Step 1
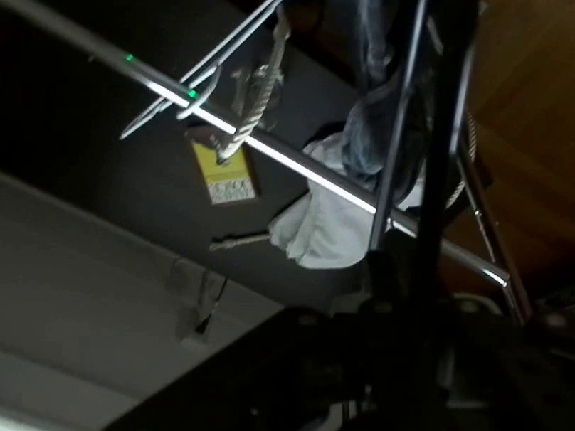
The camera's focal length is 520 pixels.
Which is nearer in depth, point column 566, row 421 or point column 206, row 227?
Point column 566, row 421
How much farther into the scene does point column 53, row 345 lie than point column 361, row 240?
Roughly 0.20 metres
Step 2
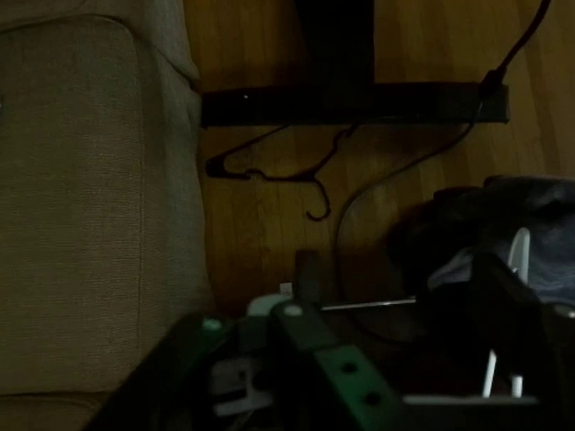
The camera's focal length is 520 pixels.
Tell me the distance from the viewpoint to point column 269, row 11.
Roughly 1.28 metres
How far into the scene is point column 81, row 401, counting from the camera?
Roughly 0.71 metres
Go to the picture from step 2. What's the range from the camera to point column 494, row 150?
Roughly 1.15 metres
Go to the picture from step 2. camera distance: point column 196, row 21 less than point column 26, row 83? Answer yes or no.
No
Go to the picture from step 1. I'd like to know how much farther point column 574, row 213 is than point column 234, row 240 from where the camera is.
Roughly 0.43 metres
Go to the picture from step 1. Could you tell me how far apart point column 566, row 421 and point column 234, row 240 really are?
Roughly 1.14 metres
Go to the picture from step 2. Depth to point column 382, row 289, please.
Roughly 1.13 metres
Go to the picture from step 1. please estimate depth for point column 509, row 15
Roughly 1.32 metres
